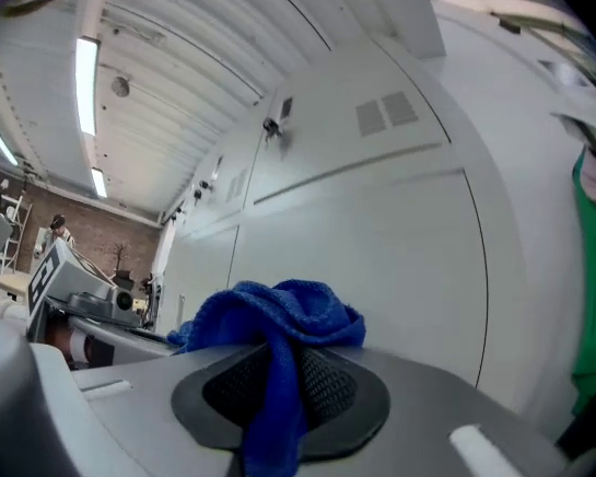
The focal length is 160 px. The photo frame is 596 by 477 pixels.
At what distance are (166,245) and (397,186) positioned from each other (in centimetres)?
429.6

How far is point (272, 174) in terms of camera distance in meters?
0.253

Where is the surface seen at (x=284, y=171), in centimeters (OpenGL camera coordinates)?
(-1.8, 10.0, -23.5)

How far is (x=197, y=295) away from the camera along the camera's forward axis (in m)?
0.298

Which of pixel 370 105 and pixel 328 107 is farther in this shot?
pixel 328 107

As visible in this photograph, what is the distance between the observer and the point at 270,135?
256 millimetres

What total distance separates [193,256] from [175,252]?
0.233 metres

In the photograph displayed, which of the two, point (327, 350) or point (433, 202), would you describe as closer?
point (327, 350)

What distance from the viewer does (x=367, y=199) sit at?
14.6 centimetres

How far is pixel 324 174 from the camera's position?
0.615ft

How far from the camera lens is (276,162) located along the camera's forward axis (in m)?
0.258

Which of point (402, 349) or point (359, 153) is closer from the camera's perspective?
point (402, 349)

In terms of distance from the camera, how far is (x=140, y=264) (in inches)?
126.02

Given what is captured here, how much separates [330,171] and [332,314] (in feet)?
0.502

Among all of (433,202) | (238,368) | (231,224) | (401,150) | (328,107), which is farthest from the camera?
(231,224)

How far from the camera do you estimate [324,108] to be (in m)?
0.226

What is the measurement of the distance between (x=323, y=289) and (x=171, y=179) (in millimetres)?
3368

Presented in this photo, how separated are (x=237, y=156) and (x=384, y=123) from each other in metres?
0.347

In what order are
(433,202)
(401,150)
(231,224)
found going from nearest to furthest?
(433,202), (401,150), (231,224)

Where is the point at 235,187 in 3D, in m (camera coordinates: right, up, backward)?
(-0.130, 0.109, -0.328)

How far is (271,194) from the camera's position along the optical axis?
0.779 ft

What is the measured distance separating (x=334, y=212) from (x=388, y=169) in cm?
6.7

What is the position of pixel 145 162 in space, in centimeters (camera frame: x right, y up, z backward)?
(-235.3, 125.9, -187.7)
